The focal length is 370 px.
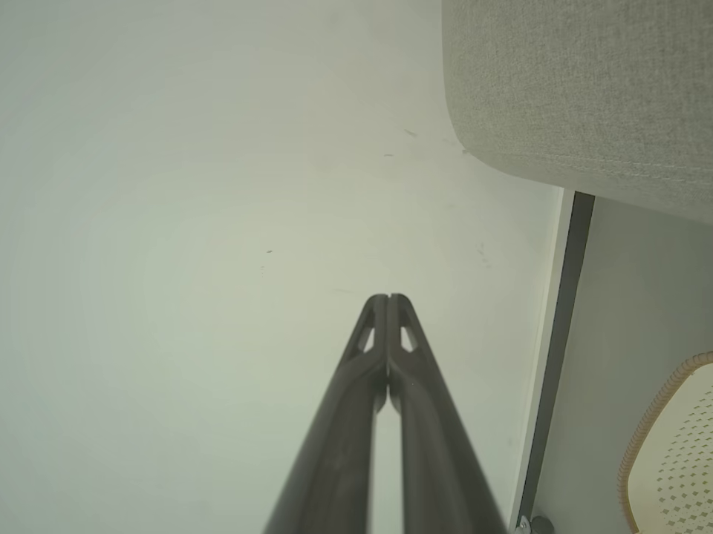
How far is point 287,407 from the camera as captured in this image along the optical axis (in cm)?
78.0

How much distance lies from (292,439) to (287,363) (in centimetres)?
20.4

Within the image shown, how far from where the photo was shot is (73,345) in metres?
0.720

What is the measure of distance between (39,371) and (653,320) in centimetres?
111.3

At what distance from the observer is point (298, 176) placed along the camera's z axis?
0.617 metres

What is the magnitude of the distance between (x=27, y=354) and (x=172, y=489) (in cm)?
42.7

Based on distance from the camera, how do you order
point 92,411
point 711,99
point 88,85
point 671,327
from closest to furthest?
1. point 711,99
2. point 671,327
3. point 88,85
4. point 92,411

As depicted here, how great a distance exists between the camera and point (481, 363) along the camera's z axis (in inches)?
29.20

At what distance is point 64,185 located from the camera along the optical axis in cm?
62.1

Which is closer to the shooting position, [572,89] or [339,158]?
[572,89]

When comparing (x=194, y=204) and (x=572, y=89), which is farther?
(x=194, y=204)

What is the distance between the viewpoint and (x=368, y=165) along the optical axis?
60.9 cm

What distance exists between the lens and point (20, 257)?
0.656 meters

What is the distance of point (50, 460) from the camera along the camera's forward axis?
82.1cm

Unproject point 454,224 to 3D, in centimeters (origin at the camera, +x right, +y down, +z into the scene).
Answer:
(17.6, -7.7, 63.9)

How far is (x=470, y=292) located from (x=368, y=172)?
0.971ft

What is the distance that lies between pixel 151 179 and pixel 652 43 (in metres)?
0.654

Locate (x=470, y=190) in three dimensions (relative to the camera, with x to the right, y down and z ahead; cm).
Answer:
(19.7, -13.4, 61.9)

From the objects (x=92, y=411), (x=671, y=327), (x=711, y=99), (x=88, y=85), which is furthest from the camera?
(x=92, y=411)

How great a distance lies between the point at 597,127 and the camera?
185 millimetres

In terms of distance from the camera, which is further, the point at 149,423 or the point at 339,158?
the point at 149,423

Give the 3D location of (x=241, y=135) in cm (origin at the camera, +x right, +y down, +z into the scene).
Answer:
(-17.5, -20.2, 59.7)

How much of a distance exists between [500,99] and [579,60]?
0.344 feet
